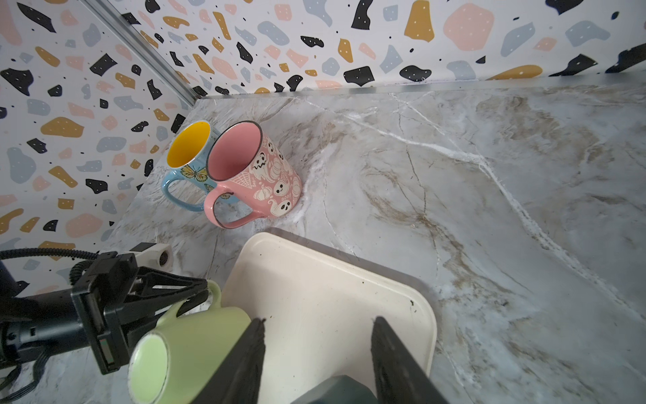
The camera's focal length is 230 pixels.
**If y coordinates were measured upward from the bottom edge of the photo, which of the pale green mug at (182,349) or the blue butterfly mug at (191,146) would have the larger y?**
the blue butterfly mug

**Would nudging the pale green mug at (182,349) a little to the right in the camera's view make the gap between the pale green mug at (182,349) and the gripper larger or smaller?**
smaller

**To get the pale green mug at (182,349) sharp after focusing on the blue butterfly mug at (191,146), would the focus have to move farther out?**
no

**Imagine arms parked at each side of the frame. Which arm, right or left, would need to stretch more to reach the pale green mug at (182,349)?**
right

